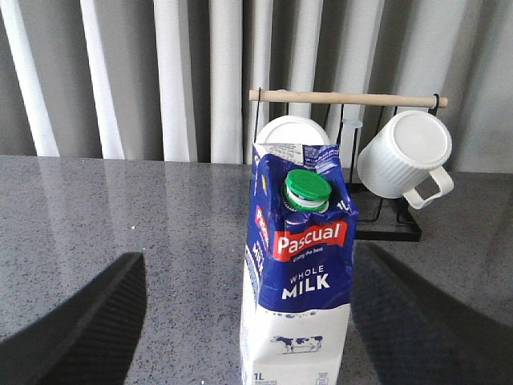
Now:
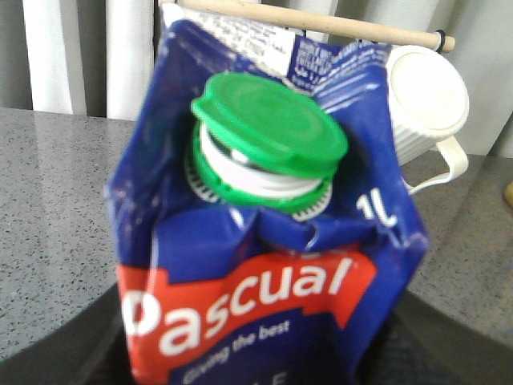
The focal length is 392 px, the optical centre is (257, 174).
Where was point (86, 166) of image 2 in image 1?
[205, 196]
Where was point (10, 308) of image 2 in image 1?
[179, 276]
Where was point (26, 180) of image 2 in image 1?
[172, 207]
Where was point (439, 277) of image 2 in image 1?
[449, 264]
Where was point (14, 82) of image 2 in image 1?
[152, 143]
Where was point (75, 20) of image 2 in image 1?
[192, 101]
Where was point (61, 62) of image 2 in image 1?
[183, 129]
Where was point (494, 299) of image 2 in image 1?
[490, 279]
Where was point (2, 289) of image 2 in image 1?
[173, 266]
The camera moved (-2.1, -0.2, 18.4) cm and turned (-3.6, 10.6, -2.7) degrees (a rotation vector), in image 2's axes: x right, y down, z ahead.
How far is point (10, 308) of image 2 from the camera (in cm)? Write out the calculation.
In image 1: (179, 276)
Lens distortion: small
With the camera's turn undone = (179, 276) rotated by (3.6, -10.6, 2.7) degrees = (97, 249)
Shift in x = 97 - 10 = 87 px
Pixels from centre = 97 - 257 = -160 px
Depth = (focal length * move right - pixels from centre * move ahead) / shift = (392 * (-2.1) - (-160) * 18.4) / 87 = (-823.2 - (-2944)) / 87 = 2120.8 / 87 = 24.4 cm
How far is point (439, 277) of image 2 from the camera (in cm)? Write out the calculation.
In image 1: (449, 264)
Lens distortion: small
With the camera's turn undone = (449, 264) rotated by (3.6, -10.6, 2.7) degrees = (361, 240)
Shift in x = 361 - 439 = -78 px
Pixels from centre = 361 - 257 = 104 px
Depth = (focal length * move right - pixels from centre * move ahead) / shift = (392 * (-2.1) - 104 * 18.4) / (-78) = (-823.2 - 1913.6) / (-78) = -2736.8 / (-78) = 35.1 cm
